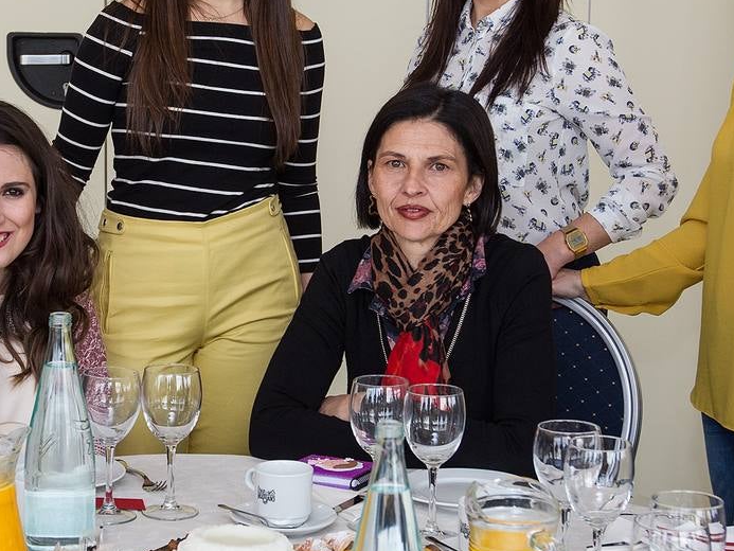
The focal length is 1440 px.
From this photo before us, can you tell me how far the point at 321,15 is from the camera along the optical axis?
4.04 m

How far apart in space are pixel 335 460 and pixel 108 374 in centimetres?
35

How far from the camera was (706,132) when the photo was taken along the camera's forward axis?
13.6ft

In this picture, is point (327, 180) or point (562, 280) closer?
point (562, 280)

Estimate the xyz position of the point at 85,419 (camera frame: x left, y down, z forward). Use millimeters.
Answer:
(310, 158, 1580)

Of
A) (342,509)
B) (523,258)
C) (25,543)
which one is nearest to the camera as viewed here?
(25,543)

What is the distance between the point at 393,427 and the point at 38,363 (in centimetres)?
106

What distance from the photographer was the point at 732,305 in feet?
8.09

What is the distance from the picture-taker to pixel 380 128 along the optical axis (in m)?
2.37

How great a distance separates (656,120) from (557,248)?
180 centimetres

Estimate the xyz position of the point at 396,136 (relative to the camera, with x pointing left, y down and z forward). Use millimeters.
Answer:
(-48, -225, 2326)

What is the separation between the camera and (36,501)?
5.01 ft

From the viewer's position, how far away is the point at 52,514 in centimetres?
153

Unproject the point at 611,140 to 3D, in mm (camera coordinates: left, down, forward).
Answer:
(-434, -240, 2563)

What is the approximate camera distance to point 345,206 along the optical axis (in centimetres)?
415

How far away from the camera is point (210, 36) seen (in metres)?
2.52

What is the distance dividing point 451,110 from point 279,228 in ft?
1.50

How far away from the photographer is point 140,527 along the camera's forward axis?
5.52 ft

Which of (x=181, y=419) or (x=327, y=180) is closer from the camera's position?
(x=181, y=419)

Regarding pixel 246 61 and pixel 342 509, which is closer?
pixel 342 509

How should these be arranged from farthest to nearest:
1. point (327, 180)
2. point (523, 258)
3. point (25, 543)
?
point (327, 180)
point (523, 258)
point (25, 543)

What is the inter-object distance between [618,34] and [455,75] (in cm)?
158

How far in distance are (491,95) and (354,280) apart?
48 cm
